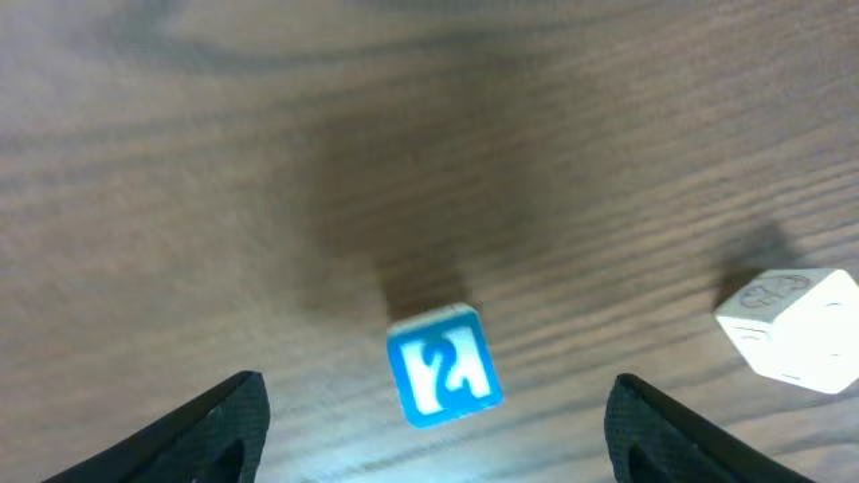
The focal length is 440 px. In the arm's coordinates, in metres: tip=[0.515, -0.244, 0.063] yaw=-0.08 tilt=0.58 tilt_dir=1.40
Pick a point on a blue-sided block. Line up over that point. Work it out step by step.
Blue-sided block: pixel (448, 384)
Spot straight below the gripper: (422, 369)
Offset right in the picture ~ 0.007 m
Offset up in the picture ~ -0.004 m
Picture right, in the arm's axes = (cos(yaw), sin(yaw)) = (cos(-0.08), sin(-0.08)) = (0.997, -0.080)
Picture up, in the arm's axes = (-sin(yaw), cos(yaw)) = (0.080, 0.997)
Move = offset right * picture right + offset up * picture up = 0.007 * (0.997, -0.080) + (-0.004) * (0.080, 0.997) = (0.007, -0.005) m
Goal = tip + move = (0.515, -0.244) + (0.007, -0.005) = (0.522, -0.249) m
Length of the move = sqrt(0.007**2 + (-0.005)**2) = 0.009 m
Already lined up (within 0.02 m)? 0.009 < 0.02, so yes
